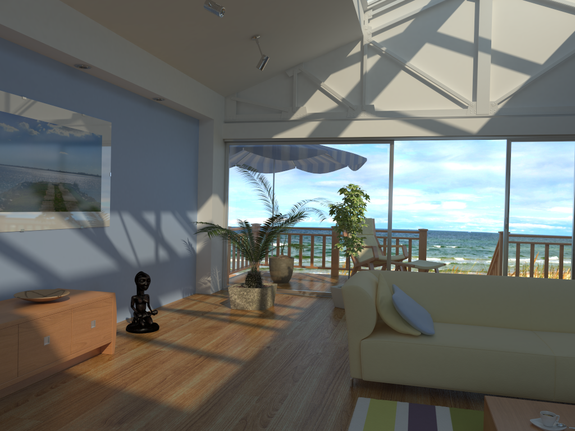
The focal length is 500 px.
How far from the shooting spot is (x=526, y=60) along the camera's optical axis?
570 centimetres

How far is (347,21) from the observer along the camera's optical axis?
18.2 ft

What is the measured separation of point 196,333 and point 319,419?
198 centimetres

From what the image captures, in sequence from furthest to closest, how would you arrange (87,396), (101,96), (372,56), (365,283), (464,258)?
(464,258) → (372,56) → (101,96) → (365,283) → (87,396)

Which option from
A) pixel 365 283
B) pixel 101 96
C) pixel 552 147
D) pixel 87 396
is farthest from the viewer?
pixel 552 147

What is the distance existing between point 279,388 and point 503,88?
449cm

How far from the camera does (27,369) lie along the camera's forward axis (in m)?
2.87

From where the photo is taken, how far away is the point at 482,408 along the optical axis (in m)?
2.84

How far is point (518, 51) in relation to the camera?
5720 mm

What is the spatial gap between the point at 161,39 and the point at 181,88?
86 centimetres

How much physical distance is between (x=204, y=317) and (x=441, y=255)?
8.63 meters

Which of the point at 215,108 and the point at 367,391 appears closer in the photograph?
the point at 367,391

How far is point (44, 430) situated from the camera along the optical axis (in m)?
2.45

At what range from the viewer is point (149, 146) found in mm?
5146

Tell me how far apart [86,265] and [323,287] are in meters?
3.08

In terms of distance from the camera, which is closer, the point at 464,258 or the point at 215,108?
the point at 215,108

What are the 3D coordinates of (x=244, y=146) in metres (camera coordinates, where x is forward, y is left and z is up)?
(6.59, 0.57, 0.92)

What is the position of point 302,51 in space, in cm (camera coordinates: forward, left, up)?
(594, -18, 196)

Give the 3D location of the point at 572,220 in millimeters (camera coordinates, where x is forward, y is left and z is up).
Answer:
(5574, -3190, -53)

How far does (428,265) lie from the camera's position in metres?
6.60

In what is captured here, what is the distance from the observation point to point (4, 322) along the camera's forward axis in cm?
271

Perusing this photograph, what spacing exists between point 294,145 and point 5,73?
3662mm

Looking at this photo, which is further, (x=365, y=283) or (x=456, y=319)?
(x=456, y=319)
